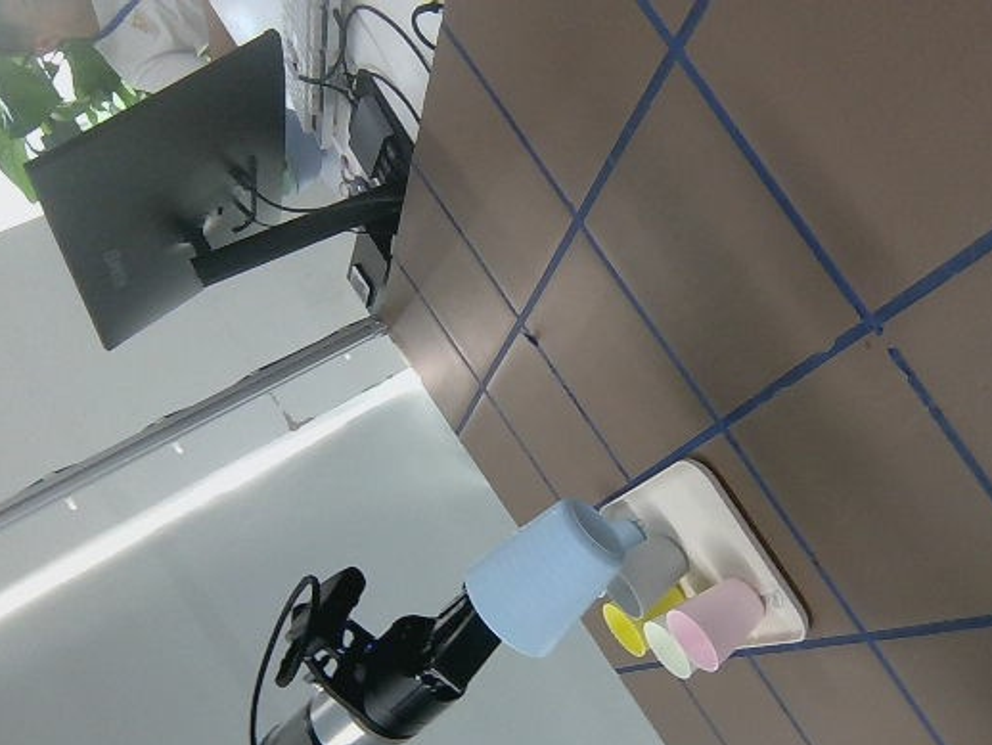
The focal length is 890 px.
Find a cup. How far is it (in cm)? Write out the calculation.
Pixel: (544, 575)
Edges: (493, 630), (596, 514)
Apparent size = √((596 - 493)² + (630 - 514)²) = 155 px
Physical size ≈ 11.0 cm
Depth = focal length × physical size / apparent size = 890 × 11.0 / 155 = 63.2 cm
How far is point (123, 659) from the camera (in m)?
2.285
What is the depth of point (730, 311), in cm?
74.1
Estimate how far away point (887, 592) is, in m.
0.770
